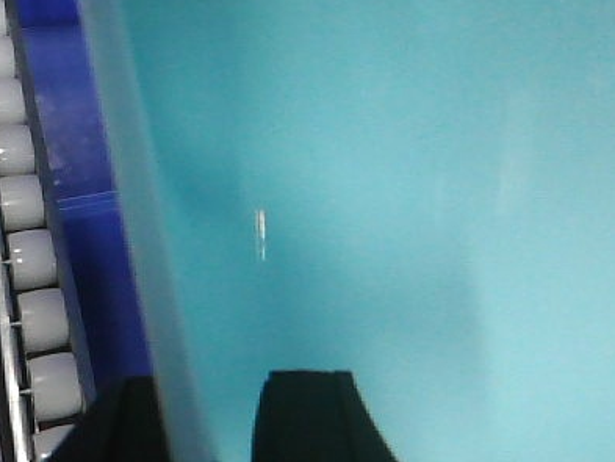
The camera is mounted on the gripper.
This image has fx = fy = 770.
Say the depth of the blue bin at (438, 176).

I'd say 8.1 inches.

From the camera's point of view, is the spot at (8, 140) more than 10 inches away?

Yes.

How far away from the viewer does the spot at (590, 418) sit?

It's 8.1 inches away.

